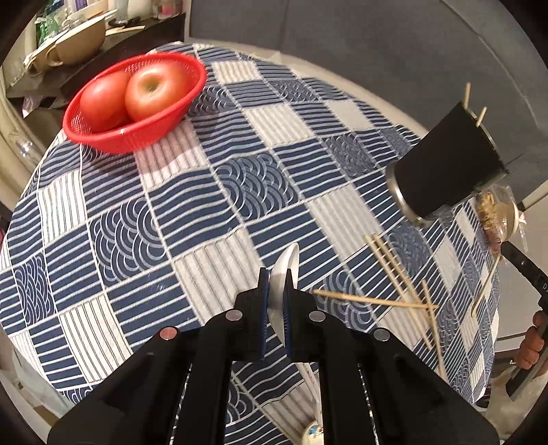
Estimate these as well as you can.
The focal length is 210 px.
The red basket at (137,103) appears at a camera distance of 6 inches.
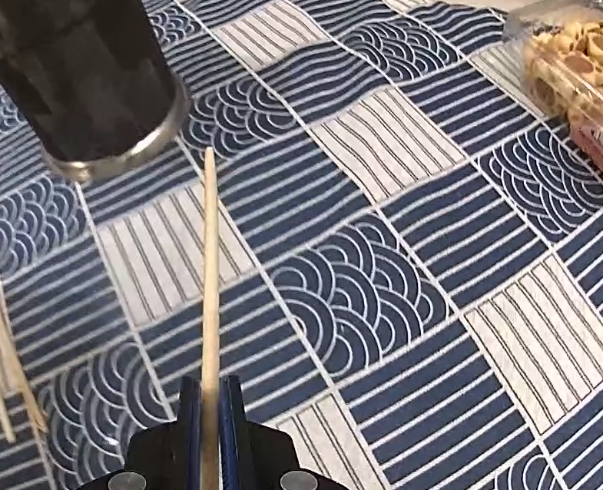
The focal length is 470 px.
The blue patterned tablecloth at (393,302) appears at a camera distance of 9 inches.
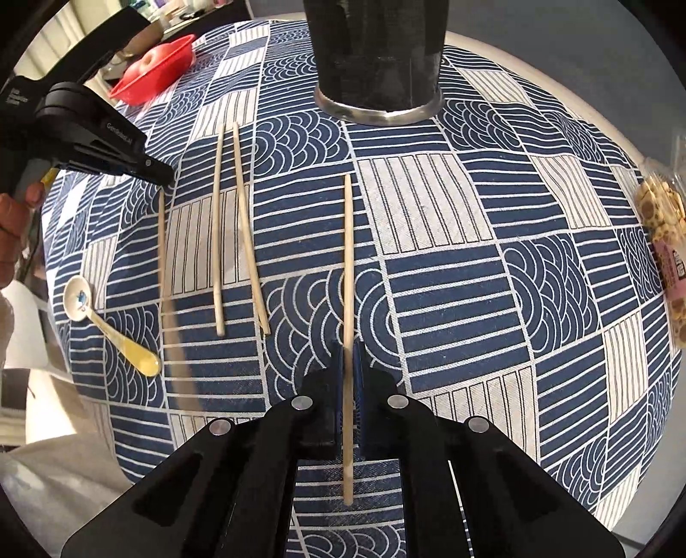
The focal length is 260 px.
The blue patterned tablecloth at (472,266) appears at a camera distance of 5 inches.
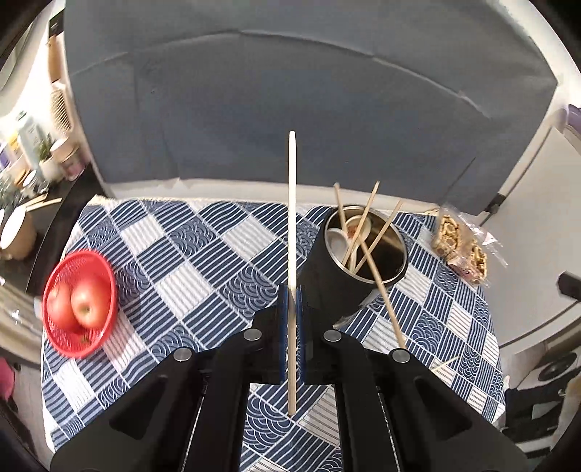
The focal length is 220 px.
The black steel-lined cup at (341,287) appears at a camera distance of 9 inches.
